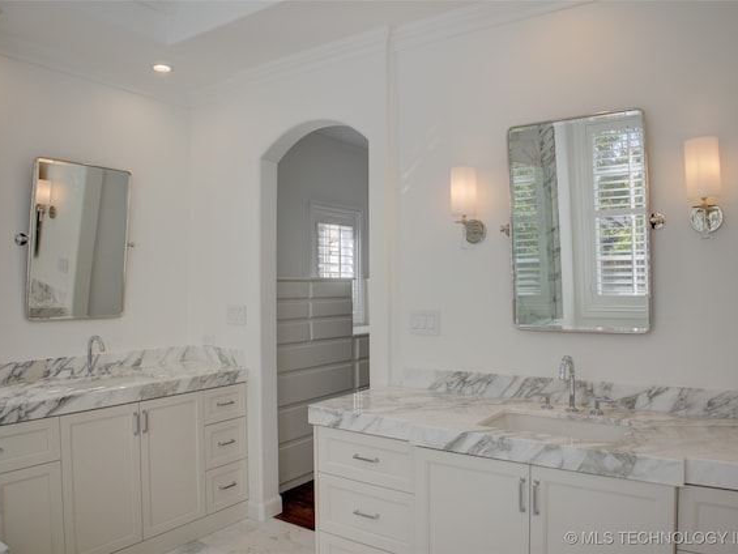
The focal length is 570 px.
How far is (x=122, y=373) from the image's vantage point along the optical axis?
3435 millimetres

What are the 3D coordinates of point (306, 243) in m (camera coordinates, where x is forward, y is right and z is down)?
(4.97, -0.54, -0.29)

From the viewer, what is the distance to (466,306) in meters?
2.73

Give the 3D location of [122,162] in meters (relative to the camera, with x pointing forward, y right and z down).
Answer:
(3.56, -1.52, -0.71)

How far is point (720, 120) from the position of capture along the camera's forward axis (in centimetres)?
213

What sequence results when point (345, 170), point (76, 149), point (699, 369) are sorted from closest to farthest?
point (699, 369), point (76, 149), point (345, 170)

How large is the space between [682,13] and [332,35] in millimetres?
1662

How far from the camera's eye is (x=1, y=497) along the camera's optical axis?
8.11 feet

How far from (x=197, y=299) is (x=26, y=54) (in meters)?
1.68

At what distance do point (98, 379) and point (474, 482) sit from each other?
7.39 feet

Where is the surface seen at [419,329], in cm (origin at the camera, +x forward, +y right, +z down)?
(287, 26, 27)

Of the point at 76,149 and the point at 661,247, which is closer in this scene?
the point at 661,247

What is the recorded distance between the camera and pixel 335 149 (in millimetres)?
5303

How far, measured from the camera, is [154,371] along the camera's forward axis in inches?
135

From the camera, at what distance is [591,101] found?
2.41 metres

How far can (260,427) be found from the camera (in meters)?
3.51

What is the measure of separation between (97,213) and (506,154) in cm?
236

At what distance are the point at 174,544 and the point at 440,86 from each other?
2798 millimetres

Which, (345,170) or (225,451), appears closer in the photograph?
(225,451)

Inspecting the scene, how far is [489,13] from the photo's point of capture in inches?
104

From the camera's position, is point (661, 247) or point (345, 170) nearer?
point (661, 247)

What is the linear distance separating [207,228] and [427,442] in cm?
232

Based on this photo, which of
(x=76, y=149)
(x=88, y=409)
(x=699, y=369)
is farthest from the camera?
(x=76, y=149)
